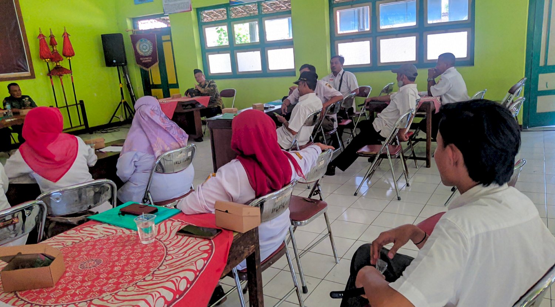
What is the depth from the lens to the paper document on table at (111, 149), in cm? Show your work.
Edges: (99, 149), (122, 149)
Physical size across the line of sight ≈ 17.5 cm
Size in pixels = 122 - 99 = 23 px
Focal length ≈ 390 px
Depth = focal length * physical size / size in pixels = 390 * 17.5 / 23 = 296.7 cm
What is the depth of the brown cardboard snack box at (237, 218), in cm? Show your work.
Edges: (214, 213), (260, 222)
Physical size across the line of sight ≈ 17.3 cm
Size in pixels = sqrt((260 - 214)^2 + (222 - 213)^2) = 47 px
Depth = focal length * physical size / size in pixels = 390 * 17.3 / 47 = 143.6 cm
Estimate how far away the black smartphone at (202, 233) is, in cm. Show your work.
Edges: (179, 229), (218, 234)
Physical size across the line of sight ≈ 14.4 cm
Size in pixels = sqrt((218 - 179)^2 + (234 - 229)^2) = 39 px
Depth = focal length * physical size / size in pixels = 390 * 14.4 / 39 = 144.0 cm
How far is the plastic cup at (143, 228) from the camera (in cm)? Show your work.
Edges: (145, 213), (145, 244)
Physical size across the line of sight ≈ 10.8 cm
Size in pixels = 244 - 213 = 31 px
Depth = focal length * physical size / size in pixels = 390 * 10.8 / 31 = 135.9 cm
